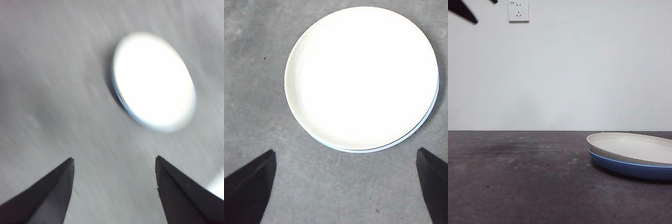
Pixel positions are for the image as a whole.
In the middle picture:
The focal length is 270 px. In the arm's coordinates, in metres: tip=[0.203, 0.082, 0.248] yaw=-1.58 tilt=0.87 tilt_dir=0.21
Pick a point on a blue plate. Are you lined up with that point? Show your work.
Blue plate: pixel (430, 104)
Going straight down, the gripper lands at: (394, 204)
Error right in the image ≈ 0.055 m
Error up in the image ≈ 0.111 m
Image right, in the arm's axes = (cos(yaw), sin(yaw)) = (cos(-1.58), sin(-1.58)) = (-0.009, -1.000)
Image up, in the arm's axes = (-sin(yaw), cos(yaw)) = (1.000, -0.009)
Move = error right × image right + error up × image up = 0.055 × (-0.009, -1.000) + 0.111 × (1.000, -0.009) = (0.111, -0.056) m
Target = tip + move = (0.203, 0.082) + (0.111, -0.056) = (0.314, 0.026) m
Distance to move = √(0.111² + (-0.056)²) = 0.124 m
Lined up (within 0.02 m)? 0.124 ≥ 0.02, so no
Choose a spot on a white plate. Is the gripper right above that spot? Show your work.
White plate: pixel (362, 75)
Going straight down, the gripper lands at: (394, 204)
Error right in the image ≈ -0.031 m
Error up in the image ≈ 0.171 m
Image right, in the arm's axes = (cos(yaw), sin(yaw)) = (cos(-1.58), sin(-1.58)) = (-0.009, -1.000)
Image up, in the arm's axes = (-sin(yaw), cos(yaw)) = (1.000, -0.009)
Move = error right × image right + error up × image up = -0.031 × (-0.009, -1.000) + 0.171 × (1.000, -0.009) = (0.171, 0.029) m
Target = tip + move = (0.203, 0.082) + (0.171, 0.029) = (0.374, 0.111) m
Distance to move = √(0.171² + 0.029²) = 0.173 m
Lined up (within 0.02 m)? 0.173 ≥ 0.02, so no
